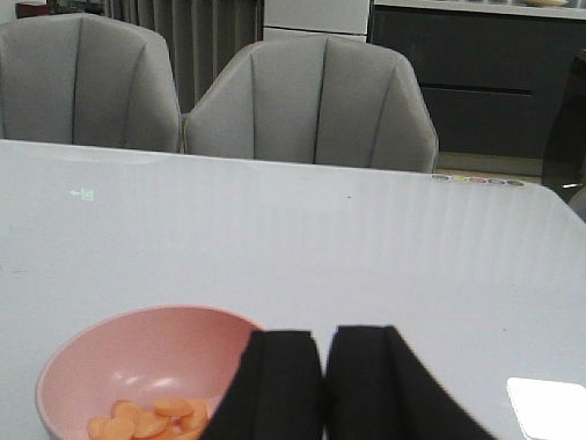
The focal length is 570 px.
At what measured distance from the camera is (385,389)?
0.307ft

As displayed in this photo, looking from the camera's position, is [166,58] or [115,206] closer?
[115,206]

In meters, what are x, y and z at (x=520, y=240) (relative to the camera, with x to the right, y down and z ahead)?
(0.264, 0.023, 0.655)

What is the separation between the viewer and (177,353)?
1.280ft

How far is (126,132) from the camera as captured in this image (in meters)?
1.148

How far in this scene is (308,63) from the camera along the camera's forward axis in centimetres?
114.8

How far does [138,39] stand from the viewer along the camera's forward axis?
1.153m

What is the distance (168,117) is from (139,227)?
0.484m

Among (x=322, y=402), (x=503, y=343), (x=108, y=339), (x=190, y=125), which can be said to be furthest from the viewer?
(x=190, y=125)

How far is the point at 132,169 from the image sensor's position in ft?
2.666

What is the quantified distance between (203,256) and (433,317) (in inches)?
9.26

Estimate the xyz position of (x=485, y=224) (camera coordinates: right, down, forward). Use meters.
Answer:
(0.236, 0.005, 0.693)

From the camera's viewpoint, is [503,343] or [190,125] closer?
[503,343]

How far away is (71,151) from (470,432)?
0.885 meters

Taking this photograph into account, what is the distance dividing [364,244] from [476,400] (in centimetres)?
25.1

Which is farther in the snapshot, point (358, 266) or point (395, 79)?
point (395, 79)

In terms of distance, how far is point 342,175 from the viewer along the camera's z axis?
837 mm

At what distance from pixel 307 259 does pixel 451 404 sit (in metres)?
0.500

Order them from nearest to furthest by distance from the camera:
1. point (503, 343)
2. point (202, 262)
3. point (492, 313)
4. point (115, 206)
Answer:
point (503, 343) → point (492, 313) → point (202, 262) → point (115, 206)

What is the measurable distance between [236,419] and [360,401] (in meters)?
0.020

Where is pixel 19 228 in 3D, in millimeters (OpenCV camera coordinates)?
(-291, 9, 622)

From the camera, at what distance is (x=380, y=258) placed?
23.43 inches

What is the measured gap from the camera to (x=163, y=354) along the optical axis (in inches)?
15.30
